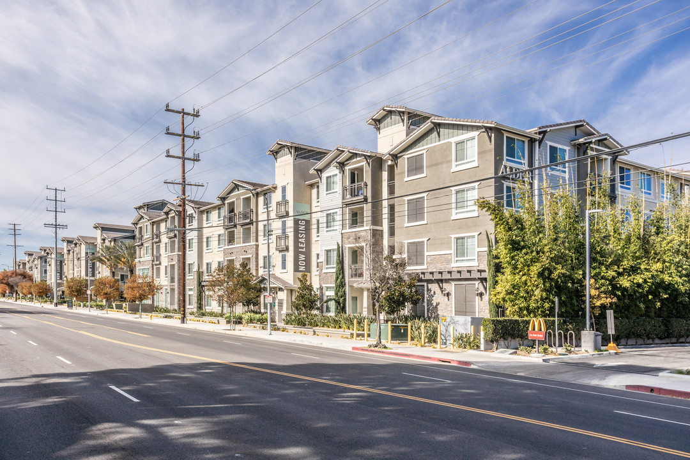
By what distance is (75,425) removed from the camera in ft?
32.1

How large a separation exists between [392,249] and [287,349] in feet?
46.2

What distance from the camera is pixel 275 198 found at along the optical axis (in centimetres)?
5044

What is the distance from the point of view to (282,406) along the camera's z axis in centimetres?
1163

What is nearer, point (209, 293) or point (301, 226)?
point (301, 226)

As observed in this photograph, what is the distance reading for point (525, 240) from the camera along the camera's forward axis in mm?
28156

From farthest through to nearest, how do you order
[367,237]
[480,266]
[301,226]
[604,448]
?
[301,226], [367,237], [480,266], [604,448]

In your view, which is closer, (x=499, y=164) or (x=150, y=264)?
(x=499, y=164)

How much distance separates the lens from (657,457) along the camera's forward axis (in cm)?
841

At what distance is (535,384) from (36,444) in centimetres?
1365

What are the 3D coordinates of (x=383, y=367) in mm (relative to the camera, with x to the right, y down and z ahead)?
(1387, 4942, 19484)

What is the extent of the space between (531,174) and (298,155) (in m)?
22.2

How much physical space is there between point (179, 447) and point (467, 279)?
26.1 meters

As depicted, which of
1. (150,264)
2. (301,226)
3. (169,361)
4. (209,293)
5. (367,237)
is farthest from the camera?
(150,264)

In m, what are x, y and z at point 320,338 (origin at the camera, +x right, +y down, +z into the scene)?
(-1.52, 6.70, 33.56)

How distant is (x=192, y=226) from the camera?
65188 mm

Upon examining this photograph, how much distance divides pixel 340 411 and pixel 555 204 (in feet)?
74.6

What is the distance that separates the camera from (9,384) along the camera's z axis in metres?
14.1

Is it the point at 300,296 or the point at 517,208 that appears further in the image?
the point at 300,296

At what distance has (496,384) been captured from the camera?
16266mm

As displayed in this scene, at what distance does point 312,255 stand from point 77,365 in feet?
97.3

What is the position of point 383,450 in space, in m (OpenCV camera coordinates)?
(0.60, 3.40, 8.39)

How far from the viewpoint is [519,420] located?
35.3 ft
